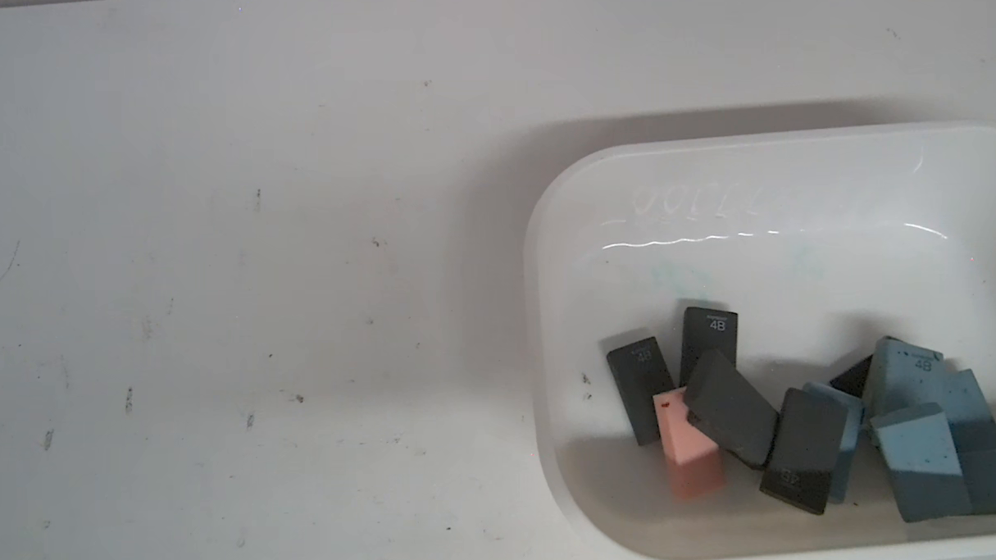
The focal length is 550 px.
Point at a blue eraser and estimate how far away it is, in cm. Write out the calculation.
Pixel: (915, 443)
Opposite edges: (905, 408), (936, 517)
Size in the image = √((936 - 905)² + (517 - 408)²) = 113 px
True size ≈ 4.6 cm
Distance from the camera = focal length · true size / size in the image = 550 · 4.6 / 113 = 22.4 cm
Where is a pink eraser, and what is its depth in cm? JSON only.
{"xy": [691, 450], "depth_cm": 24.3}
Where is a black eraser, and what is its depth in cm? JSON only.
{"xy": [636, 361], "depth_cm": 26.5}
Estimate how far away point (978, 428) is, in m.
0.253
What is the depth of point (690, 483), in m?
0.242
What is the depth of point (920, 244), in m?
0.290
